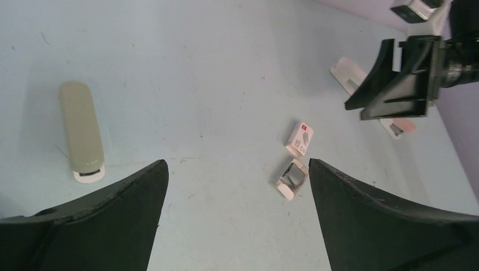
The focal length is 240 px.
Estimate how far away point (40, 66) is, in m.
0.286
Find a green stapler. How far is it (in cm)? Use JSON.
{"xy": [82, 132], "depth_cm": 23.3}
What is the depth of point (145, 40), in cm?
35.9
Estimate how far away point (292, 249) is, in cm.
34.5
